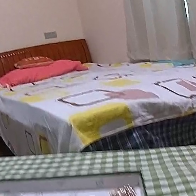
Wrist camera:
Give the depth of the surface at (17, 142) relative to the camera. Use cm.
124.4
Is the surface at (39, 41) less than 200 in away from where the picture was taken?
yes
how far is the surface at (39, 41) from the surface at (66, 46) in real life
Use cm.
34.7
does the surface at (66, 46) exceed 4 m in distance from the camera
no
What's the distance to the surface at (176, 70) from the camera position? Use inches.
61.2
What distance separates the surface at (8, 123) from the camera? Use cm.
130.9
